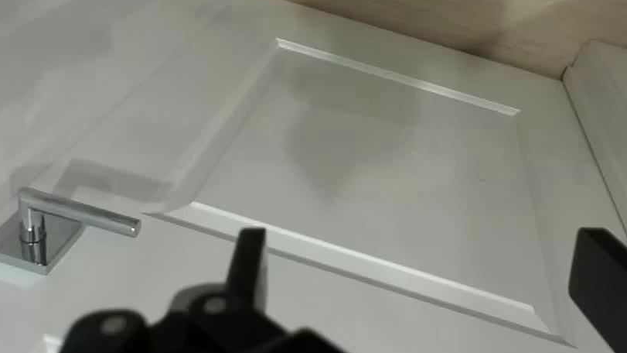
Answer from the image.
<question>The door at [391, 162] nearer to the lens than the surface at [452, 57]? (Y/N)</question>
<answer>Y.</answer>
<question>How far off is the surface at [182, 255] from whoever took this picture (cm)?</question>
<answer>60 cm from the camera.</answer>
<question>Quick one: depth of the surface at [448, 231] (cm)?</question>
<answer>Around 73 cm.</answer>
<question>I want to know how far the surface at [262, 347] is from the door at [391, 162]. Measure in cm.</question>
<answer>The distance is about 75 cm.</answer>
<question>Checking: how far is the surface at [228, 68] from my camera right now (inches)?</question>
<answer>Its depth is about 38 in.</answer>
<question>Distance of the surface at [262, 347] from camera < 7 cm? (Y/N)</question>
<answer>N.</answer>
